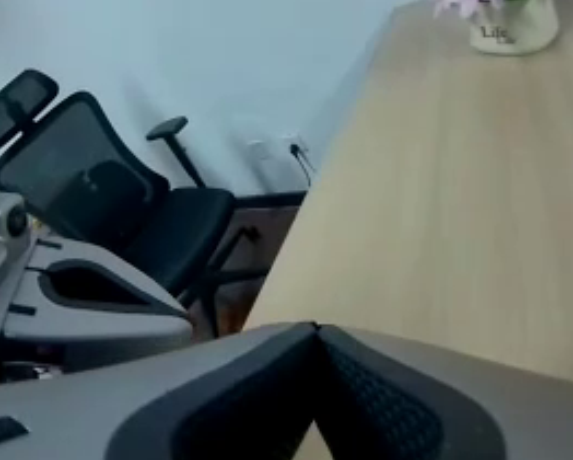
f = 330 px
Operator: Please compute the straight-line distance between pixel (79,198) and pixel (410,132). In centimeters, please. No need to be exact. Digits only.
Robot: 125
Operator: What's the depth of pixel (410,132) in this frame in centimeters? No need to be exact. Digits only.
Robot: 36
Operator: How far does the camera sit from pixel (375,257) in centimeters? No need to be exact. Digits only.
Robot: 28
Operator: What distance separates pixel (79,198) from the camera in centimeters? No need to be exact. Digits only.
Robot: 118
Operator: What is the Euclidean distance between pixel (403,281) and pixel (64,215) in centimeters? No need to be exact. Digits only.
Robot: 129
